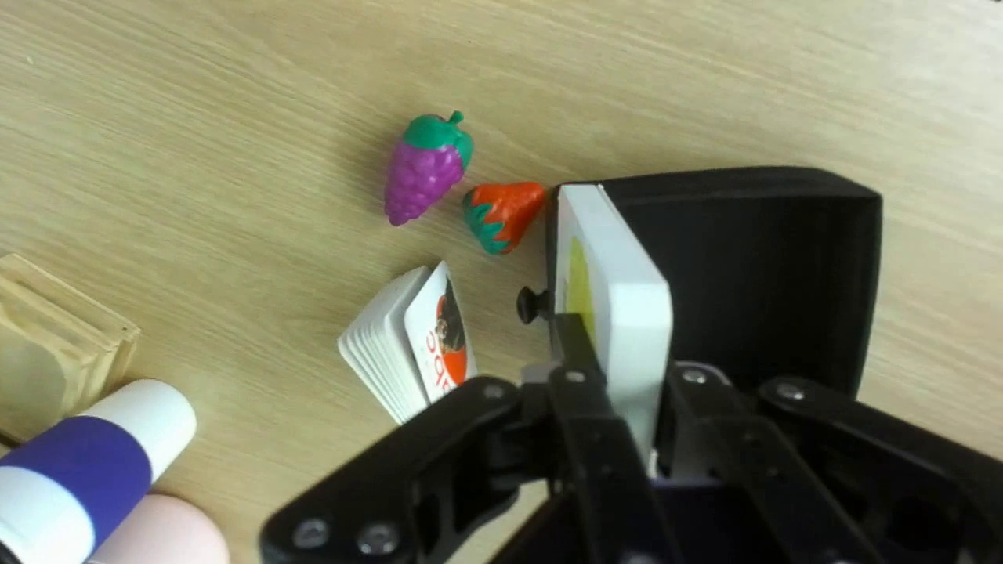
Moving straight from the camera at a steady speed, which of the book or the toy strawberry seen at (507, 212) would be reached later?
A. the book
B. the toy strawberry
B
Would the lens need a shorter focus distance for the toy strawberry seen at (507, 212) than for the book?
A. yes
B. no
B
